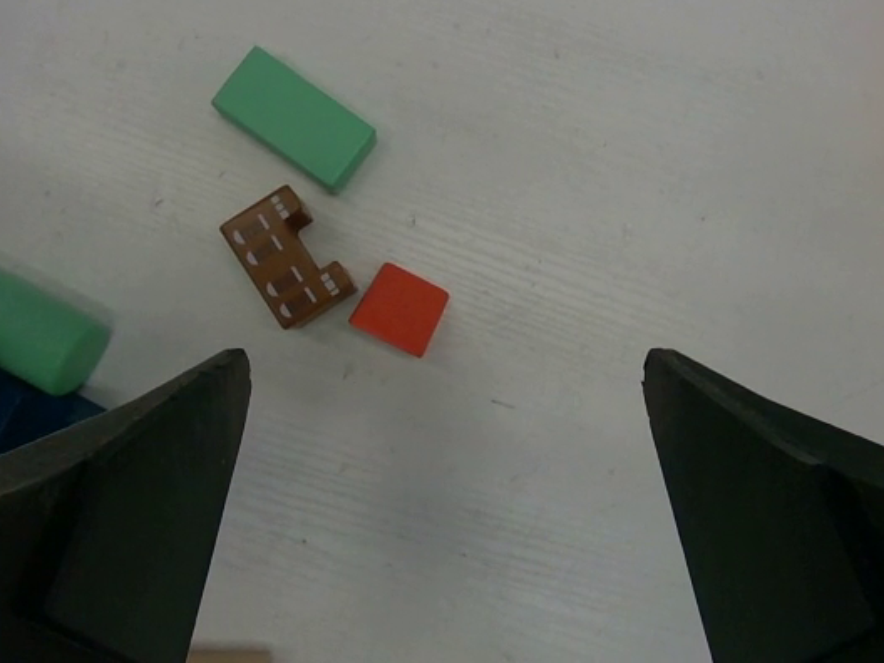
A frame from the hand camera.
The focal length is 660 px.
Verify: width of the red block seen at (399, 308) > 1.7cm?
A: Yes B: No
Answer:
A
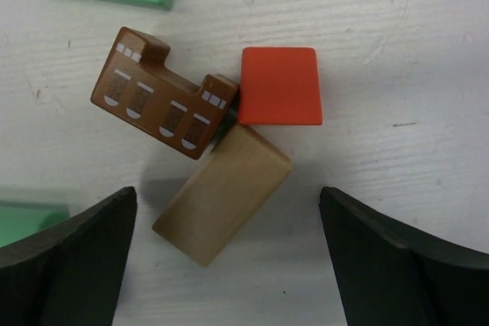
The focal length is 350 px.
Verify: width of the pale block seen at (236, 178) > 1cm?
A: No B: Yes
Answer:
B
